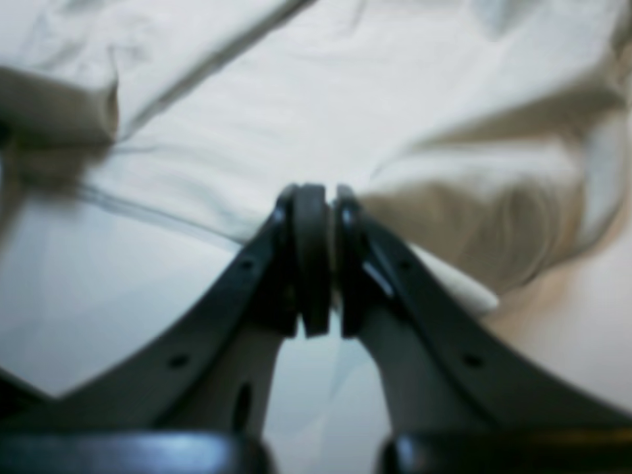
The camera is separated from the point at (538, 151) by 26.1 cm.
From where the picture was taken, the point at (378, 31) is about 33.7 cm away.
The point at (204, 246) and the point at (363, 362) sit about 13.2 cm from each other.
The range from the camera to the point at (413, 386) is 6.9 cm.
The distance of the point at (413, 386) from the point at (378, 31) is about 35.0 cm.
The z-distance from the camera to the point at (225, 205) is 26.7 cm.
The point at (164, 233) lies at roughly 26.0 cm from the camera.
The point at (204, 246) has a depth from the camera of 25.4 cm.
